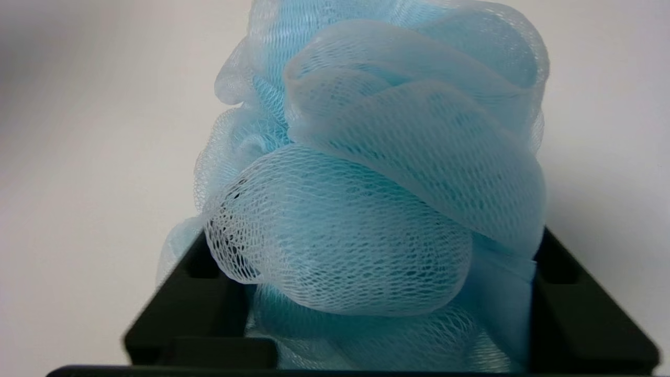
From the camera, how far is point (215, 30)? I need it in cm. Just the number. 21
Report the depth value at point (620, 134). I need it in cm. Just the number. 19
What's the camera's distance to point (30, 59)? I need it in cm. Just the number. 20
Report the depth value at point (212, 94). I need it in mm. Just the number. 198
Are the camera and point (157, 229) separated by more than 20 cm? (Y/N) N.
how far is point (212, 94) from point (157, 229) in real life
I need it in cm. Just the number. 8
